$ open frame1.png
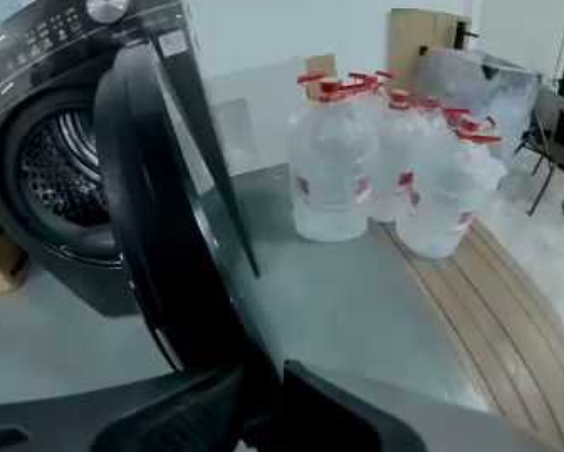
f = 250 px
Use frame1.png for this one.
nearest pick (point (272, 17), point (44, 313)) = Point (44, 313)
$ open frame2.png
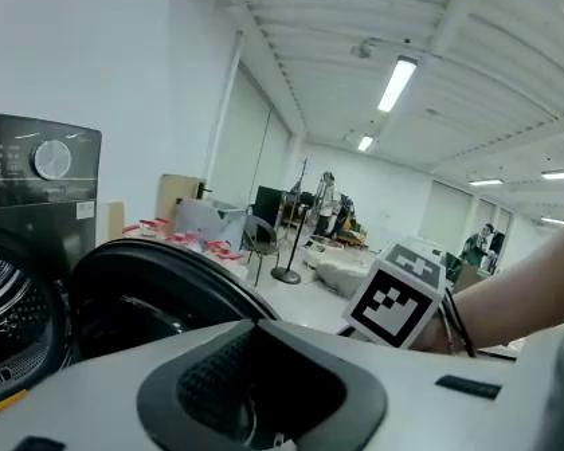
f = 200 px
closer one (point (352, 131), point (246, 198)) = Point (246, 198)
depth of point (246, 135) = 2.95 m
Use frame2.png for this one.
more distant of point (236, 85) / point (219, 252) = Point (236, 85)
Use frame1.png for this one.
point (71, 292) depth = 0.89 m
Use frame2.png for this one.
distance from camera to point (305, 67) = 2.56 m
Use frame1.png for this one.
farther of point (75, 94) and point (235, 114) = Point (235, 114)
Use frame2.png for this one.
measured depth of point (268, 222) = 2.94 m
